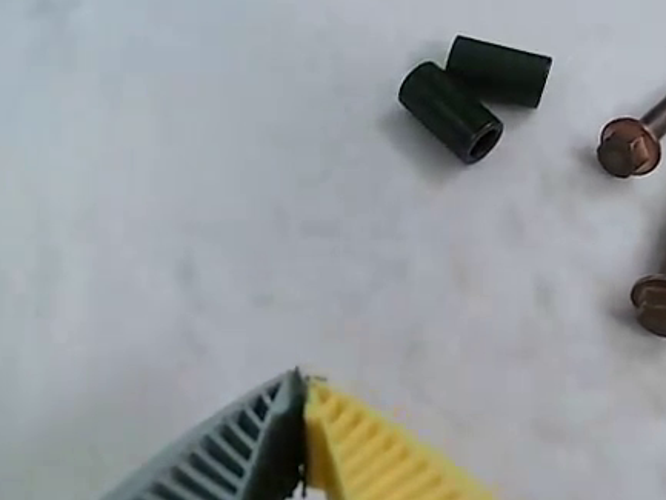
i need the depth for the spot at (25, 173)
Use m. Digits only.
0.229
Between the spot at (163, 134) and the spot at (17, 376), what's closest to the camera?
spot at (17, 376)
Which is the more distant of the spot at (57, 471) and the spot at (99, 245)?
spot at (99, 245)
How far does the spot at (19, 270) lie from the point of view of this shot? Use m. Digits only.
0.212
Straight-line distance, the spot at (57, 471) to the spot at (19, 270)? Use m. Digits only.
0.063
